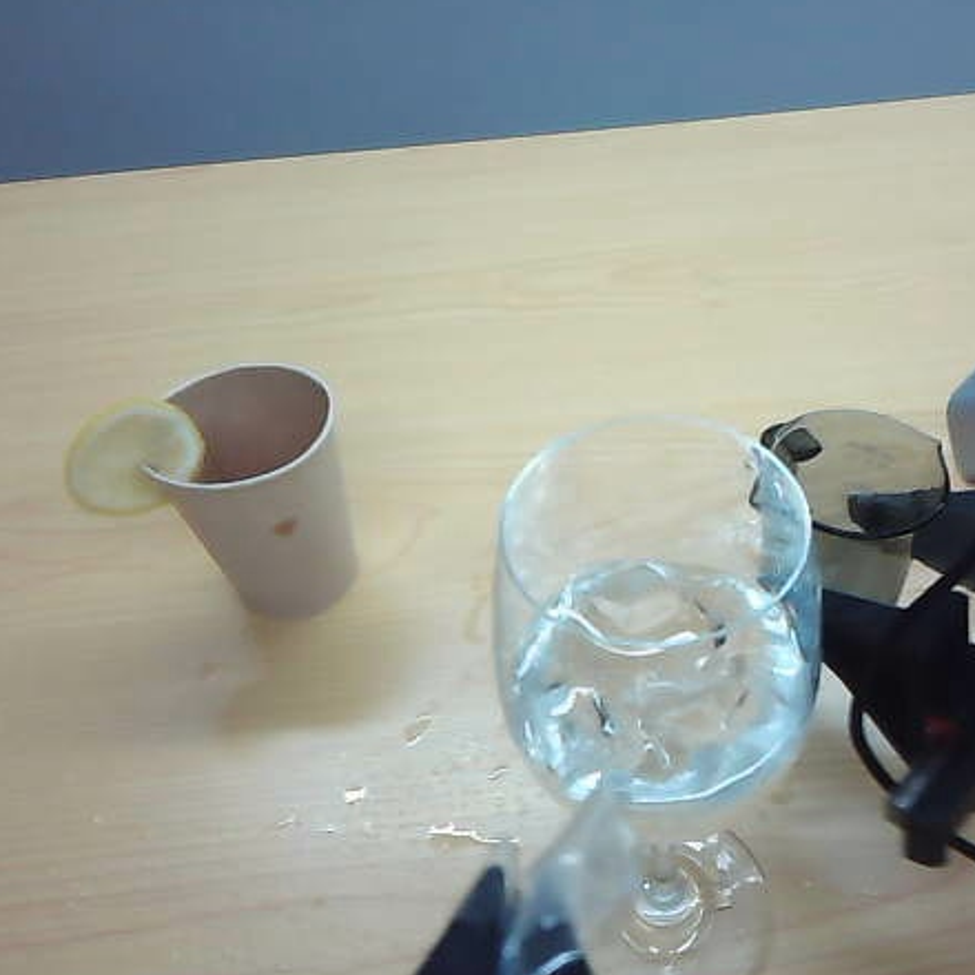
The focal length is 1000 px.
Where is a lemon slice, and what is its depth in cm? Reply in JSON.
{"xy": [134, 435], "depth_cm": 37.5}
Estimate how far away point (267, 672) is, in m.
0.429
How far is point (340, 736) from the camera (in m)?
0.406
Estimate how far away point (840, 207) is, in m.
0.667
